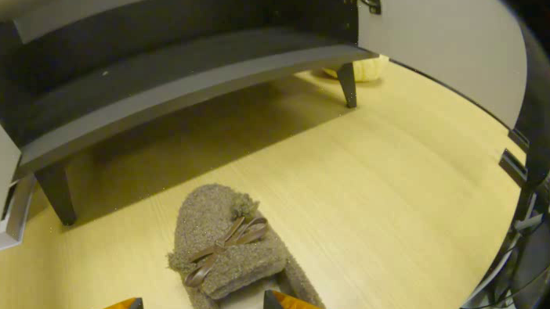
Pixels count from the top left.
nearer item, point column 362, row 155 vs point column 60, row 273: point column 60, row 273
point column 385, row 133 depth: 34.3 centimetres
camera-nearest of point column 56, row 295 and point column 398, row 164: point column 56, row 295
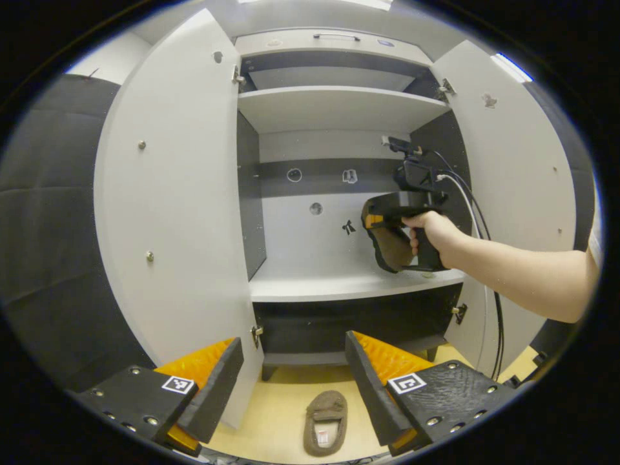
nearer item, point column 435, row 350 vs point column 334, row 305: point column 435, row 350
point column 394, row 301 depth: 61.6 centimetres
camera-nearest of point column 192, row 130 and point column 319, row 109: point column 192, row 130
